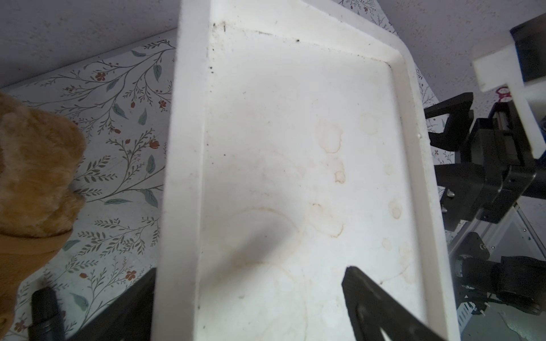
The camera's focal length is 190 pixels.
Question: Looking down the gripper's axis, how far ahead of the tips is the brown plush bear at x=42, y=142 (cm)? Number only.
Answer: 12.7

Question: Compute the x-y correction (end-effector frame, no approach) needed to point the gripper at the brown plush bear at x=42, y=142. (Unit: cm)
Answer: left by 22.8; up by 2.1

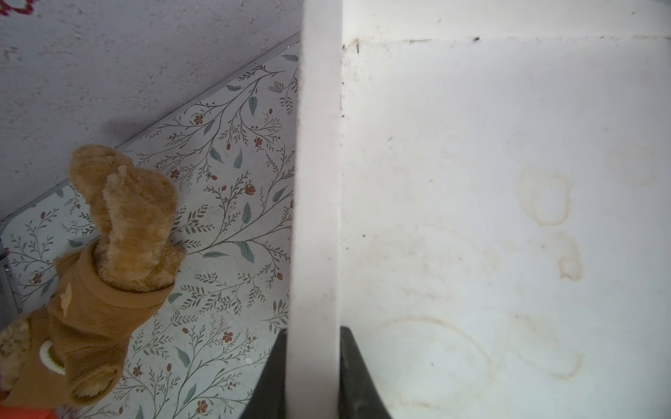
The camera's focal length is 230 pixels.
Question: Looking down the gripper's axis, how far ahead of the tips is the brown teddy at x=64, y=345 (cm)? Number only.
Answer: 9.9

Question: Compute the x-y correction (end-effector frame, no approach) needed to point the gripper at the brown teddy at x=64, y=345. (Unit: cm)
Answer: left by 27.6; down by 15.1

